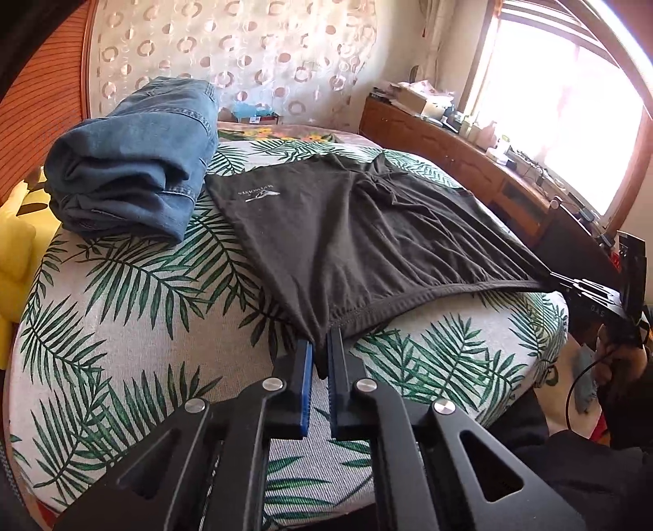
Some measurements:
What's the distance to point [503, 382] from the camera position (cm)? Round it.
16 centimeters
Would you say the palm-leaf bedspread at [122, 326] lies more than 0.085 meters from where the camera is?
Yep
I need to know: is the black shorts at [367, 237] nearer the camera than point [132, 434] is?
Nope
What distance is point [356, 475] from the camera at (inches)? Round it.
4 inches
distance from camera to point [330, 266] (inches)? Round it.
7 inches
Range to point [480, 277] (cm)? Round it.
22 centimeters
